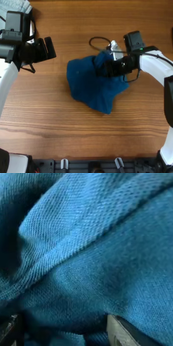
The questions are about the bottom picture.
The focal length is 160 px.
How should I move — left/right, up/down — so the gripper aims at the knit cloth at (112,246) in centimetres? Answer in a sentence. The planar move that aligns the end effector with the knit cloth at (112,246) is 1.7 centimetres right and 4.9 centimetres up.
